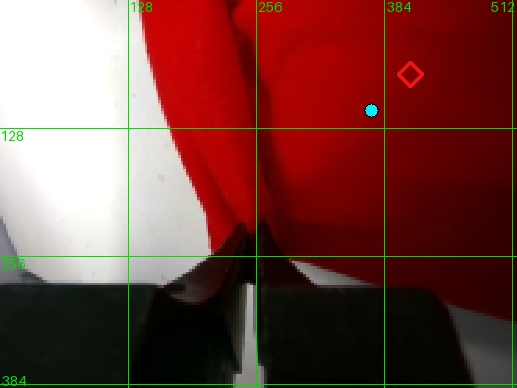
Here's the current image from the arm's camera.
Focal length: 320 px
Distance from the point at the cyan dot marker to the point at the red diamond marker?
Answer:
1.5 centimetres
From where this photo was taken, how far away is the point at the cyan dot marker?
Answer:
10.3 centimetres
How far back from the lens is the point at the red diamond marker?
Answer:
9.4 centimetres
